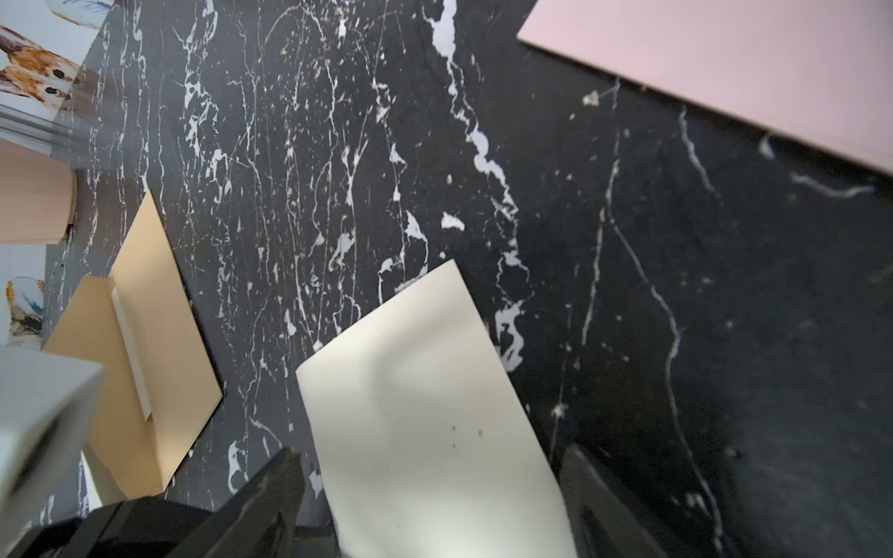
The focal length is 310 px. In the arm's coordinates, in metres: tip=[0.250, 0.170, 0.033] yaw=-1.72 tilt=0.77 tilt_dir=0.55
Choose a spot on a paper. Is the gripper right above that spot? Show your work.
Paper: pixel (438, 481)
Spot straight below the gripper: (468, 436)
Offset right in the image ≈ -0.011 m
Offset up in the image ≈ -0.018 m
Image right, in the arm's axes = (cos(yaw), sin(yaw)) = (cos(-1.72), sin(-1.72)) = (-0.149, -0.989)
Image up, in the arm's axes = (-sin(yaw), cos(yaw)) = (0.989, -0.149)
Move = offset right × image right + offset up × image up = -0.011 × (-0.149, -0.989) + (-0.018) × (0.989, -0.149) = (-0.016, 0.014) m
Goal = tip + move = (0.250, 0.170) + (-0.016, 0.014) = (0.234, 0.184) m
Distance to move = √((-0.016)² + 0.014²) = 0.021 m
Lined up (within 0.02 m)? 0.021 ≥ 0.02, so no
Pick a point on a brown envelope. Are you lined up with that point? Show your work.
Brown envelope: pixel (141, 448)
Spot straight below the gripper: (468, 436)
Offset right in the image ≈ -0.269 m
Offset up in the image ≈ -0.055 m
Image right, in the arm's axes = (cos(yaw), sin(yaw)) = (cos(-1.72), sin(-1.72)) = (-0.149, -0.989)
Image up, in the arm's axes = (-sin(yaw), cos(yaw)) = (0.989, -0.149)
Move = offset right × image right + offset up × image up = -0.269 × (-0.149, -0.989) + (-0.055) × (0.989, -0.149) = (-0.014, 0.274) m
Goal = tip + move = (0.250, 0.170) + (-0.014, 0.274) = (0.236, 0.444) m
Distance to move = √((-0.014)² + 0.274²) = 0.274 m
Lined up (within 0.02 m)? 0.274 ≥ 0.02, so no
